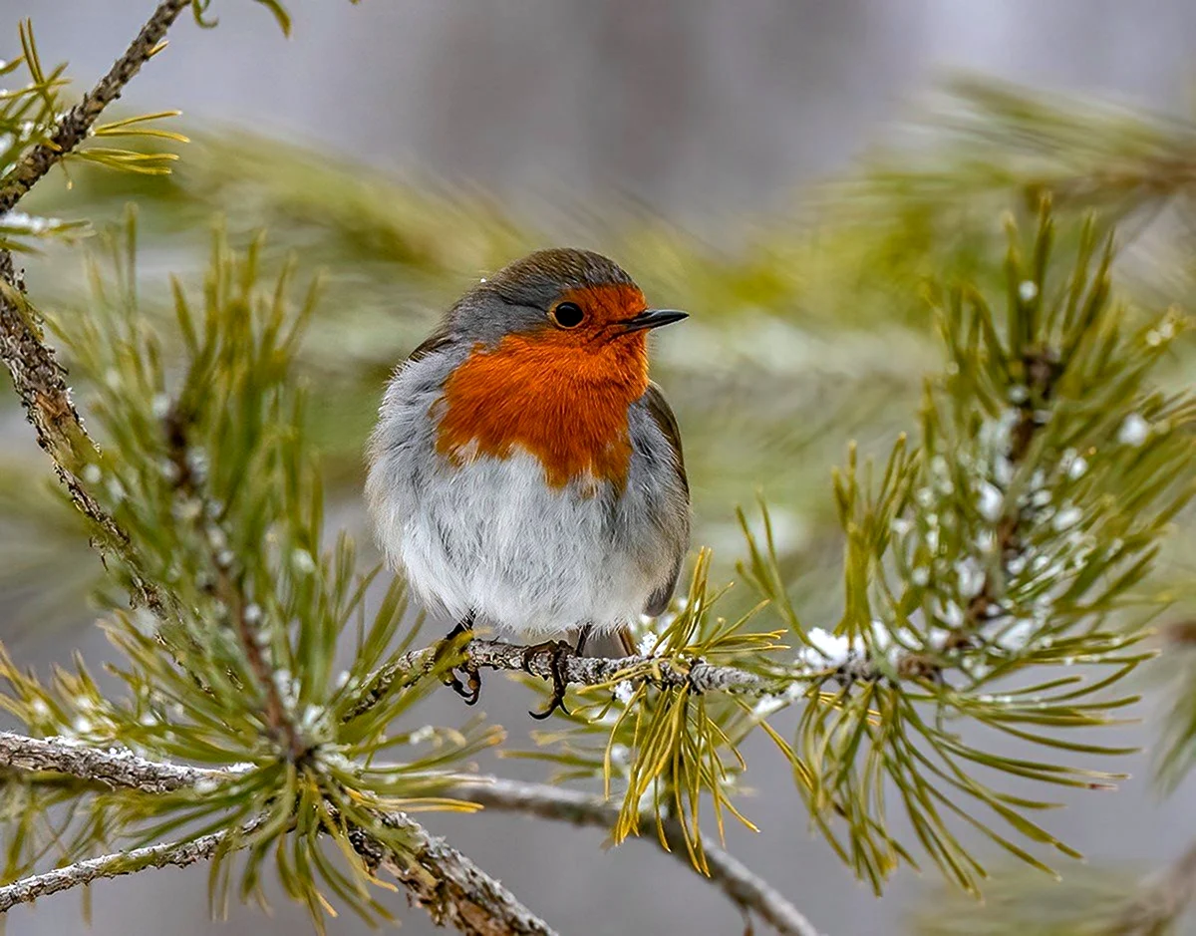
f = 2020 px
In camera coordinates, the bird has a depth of 51.1 cm.
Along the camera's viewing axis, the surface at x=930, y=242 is 52.4 cm out.
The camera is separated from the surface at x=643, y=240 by 58.8 cm.
